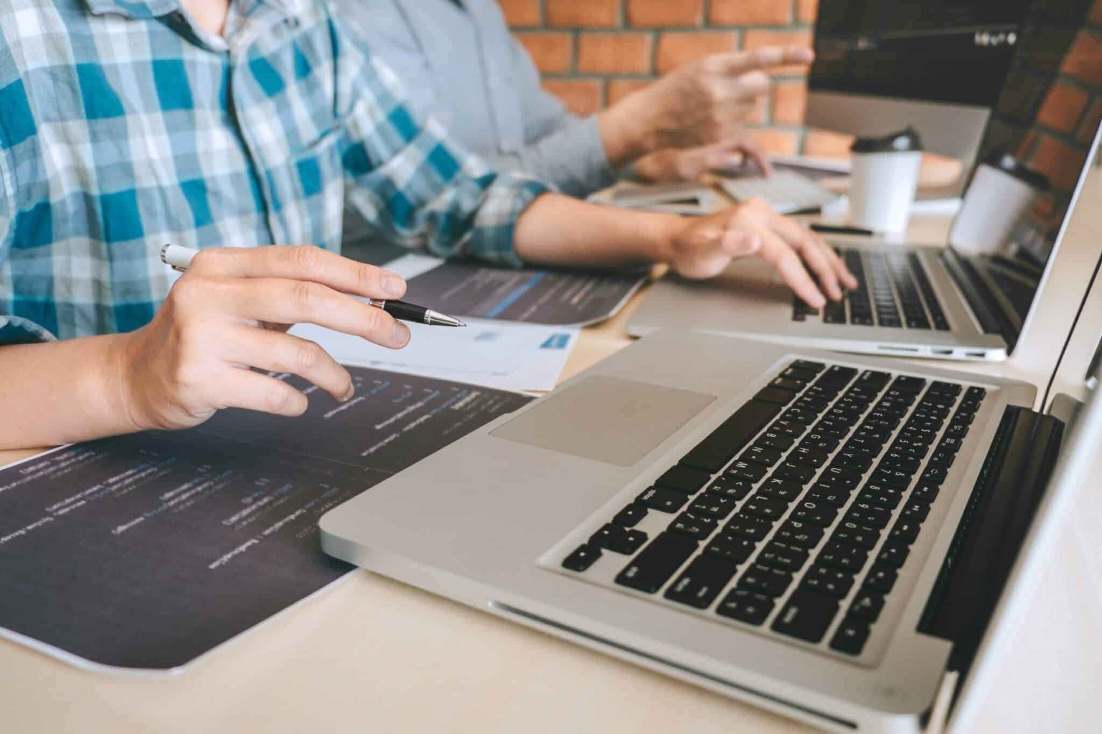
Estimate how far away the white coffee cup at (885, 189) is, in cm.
109.1
